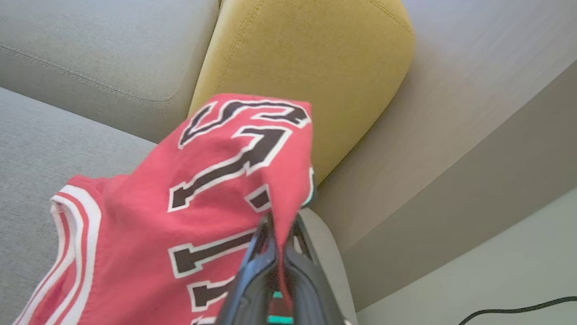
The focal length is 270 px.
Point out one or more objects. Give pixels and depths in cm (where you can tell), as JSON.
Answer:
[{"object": "black cable", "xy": [517, 311]}, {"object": "yellow back cushion", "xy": [305, 45], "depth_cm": 41.1}, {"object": "red garment", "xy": [145, 264]}]

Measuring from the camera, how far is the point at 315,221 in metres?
0.513

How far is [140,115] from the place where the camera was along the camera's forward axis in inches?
20.00

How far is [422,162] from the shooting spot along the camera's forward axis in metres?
0.411

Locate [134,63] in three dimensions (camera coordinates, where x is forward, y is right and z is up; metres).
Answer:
(0.551, -0.307, 0.197)

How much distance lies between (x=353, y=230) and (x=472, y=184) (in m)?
0.193

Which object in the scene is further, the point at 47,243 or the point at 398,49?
the point at 398,49

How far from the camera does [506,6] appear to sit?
37.5 centimetres

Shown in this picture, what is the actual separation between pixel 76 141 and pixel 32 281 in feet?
0.602

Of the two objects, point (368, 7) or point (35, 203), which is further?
point (368, 7)

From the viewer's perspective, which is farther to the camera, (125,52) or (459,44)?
(125,52)

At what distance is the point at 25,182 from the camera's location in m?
0.239

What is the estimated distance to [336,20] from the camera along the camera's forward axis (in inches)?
15.84

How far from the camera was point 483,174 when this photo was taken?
0.377 metres

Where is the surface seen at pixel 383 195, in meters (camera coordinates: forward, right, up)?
(0.451, 0.157, -0.055)

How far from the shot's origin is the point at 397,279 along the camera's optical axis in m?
0.523

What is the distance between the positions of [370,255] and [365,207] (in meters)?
0.094

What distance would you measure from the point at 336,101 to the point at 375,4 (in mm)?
141
